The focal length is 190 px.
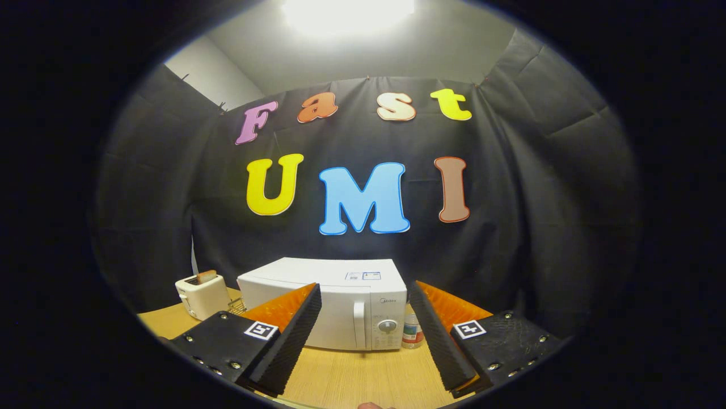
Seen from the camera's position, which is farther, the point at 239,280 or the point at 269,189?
the point at 269,189

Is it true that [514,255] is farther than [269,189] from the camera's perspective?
No

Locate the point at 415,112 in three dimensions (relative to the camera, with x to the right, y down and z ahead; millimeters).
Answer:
(217, -522, 723)

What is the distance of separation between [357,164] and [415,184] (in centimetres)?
24.6

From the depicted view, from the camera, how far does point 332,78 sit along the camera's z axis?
4.454 feet

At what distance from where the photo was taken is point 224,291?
0.49 metres

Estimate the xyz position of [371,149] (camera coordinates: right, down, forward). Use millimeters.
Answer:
(12, -290, 719)

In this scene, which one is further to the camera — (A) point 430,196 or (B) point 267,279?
(A) point 430,196

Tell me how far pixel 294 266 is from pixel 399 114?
81.2 cm

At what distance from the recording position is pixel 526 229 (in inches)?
21.85

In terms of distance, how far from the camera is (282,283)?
34.7cm

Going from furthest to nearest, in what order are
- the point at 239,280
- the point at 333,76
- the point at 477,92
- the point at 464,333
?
the point at 333,76 > the point at 477,92 > the point at 239,280 > the point at 464,333

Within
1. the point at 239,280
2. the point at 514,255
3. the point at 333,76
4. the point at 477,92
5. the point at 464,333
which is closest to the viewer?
the point at 464,333

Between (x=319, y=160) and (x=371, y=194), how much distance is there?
0.28 m

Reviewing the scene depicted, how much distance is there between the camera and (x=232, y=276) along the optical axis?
27.23 inches

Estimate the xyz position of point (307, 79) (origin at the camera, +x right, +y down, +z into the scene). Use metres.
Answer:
(-0.663, -1.661, 1.441)

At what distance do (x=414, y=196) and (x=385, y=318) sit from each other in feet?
1.64

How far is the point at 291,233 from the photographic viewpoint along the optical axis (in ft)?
2.35

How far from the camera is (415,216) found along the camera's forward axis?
678 millimetres

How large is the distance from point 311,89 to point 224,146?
25.02 inches

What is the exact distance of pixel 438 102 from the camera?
71.8cm

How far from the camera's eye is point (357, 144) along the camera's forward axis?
728 mm

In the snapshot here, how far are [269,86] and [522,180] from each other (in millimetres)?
2707
